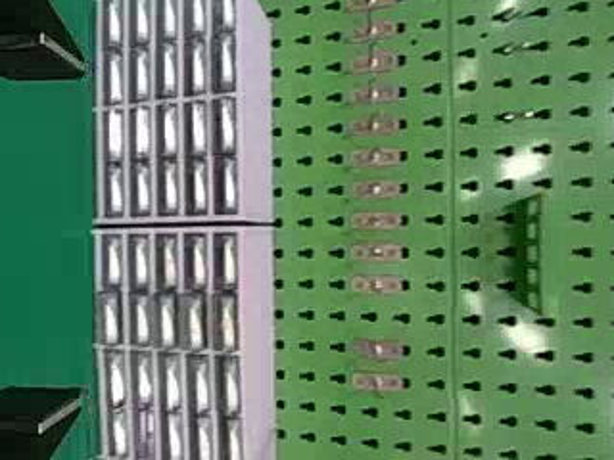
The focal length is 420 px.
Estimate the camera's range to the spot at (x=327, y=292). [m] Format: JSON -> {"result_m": 0.664}
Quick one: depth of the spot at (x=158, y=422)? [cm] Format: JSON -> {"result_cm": 54.4}
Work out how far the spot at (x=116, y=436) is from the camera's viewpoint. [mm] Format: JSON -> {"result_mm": 562}
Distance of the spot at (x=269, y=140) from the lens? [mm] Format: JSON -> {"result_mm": 665}
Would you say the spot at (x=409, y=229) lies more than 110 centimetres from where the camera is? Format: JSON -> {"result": false}
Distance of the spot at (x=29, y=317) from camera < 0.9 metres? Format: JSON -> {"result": true}
